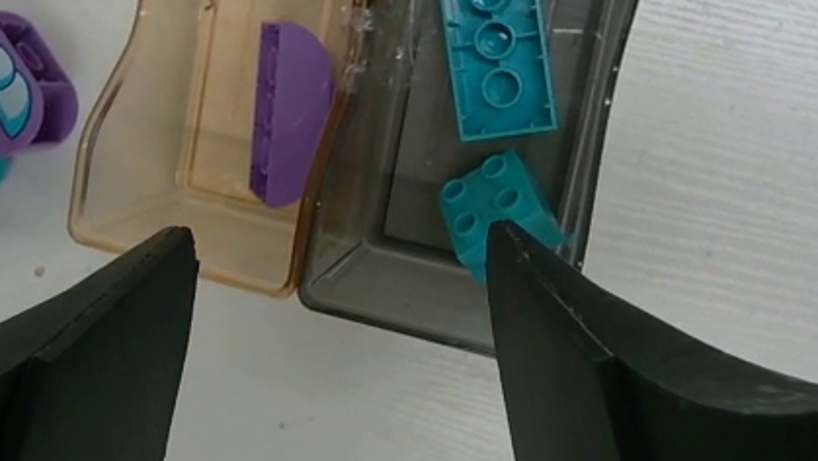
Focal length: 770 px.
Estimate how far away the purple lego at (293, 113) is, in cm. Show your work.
Real size ≈ 6.1 cm
Edge pixels: (286, 205), (300, 24)
Apparent size = √((300 - 286)² + (205 - 24)²) = 182 px
Distance from the camera = focal length · real size / apparent size = 770 · 6.1 / 182 = 25.8 cm
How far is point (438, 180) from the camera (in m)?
0.28
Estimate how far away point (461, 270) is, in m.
0.28
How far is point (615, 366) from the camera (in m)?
0.08
